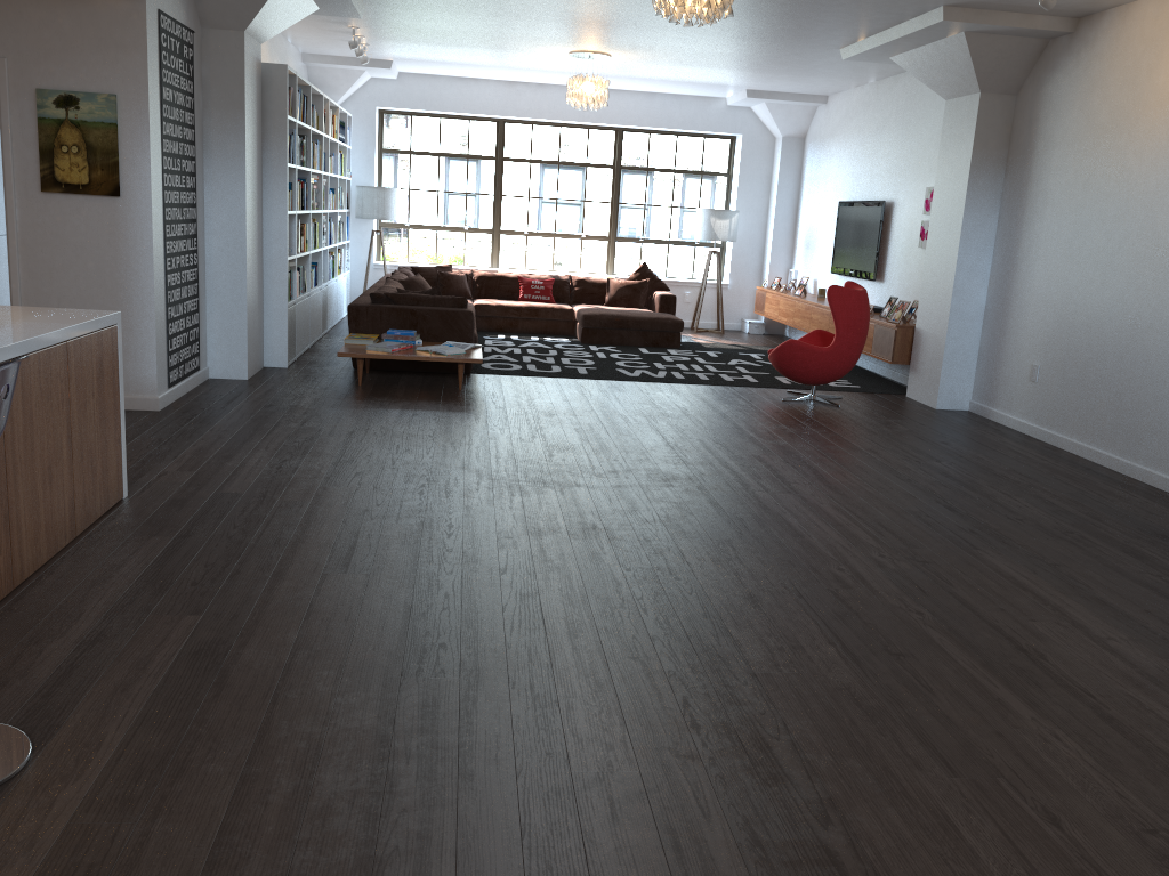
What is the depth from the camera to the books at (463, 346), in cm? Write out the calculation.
Edges: (441, 343), (480, 347)
True span across the view ~ 32.8 cm
Span in pixels = sqrt((480 - 441)**2 + (347 - 343)**2) = 39 px
Focal length ~ 1010 px
Distance = focal length * true span / span in pixels = 1010 * 32.8 / 39 = 849.4 cm
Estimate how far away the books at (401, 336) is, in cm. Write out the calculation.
Edges: (382, 334), (419, 336)
True span across the view ~ 31.1 cm
Span in pixels = sqrt((419 - 382)**2 + (336 - 334)**2) = 37 px
Distance = focal length * true span / span in pixels = 1010 * 31.1 / 37 = 848.9 cm
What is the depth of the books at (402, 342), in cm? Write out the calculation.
Edges: (383, 341), (422, 340)
True span across the view ~ 32.9 cm
Span in pixels = sqrt((422 - 383)**2 + (341 - 340)**2) = 39 px
Distance = focal length * true span / span in pixels = 1010 * 32.9 / 39 = 852.0 cm
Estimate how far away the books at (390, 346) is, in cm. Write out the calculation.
Edges: (366, 346), (414, 348)
True span across the view ~ 38.0 cm
Span in pixels = sqrt((414 - 366)**2 + (348 - 346)**2) = 48 px
Distance = focal length * true span / span in pixels = 1010 * 38.0 / 48 = 799.6 cm
